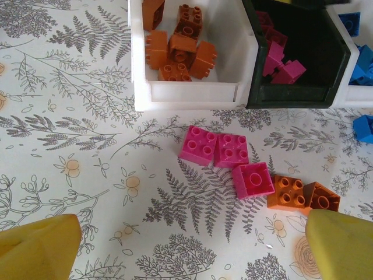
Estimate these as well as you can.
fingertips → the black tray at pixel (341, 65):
27.0cm.
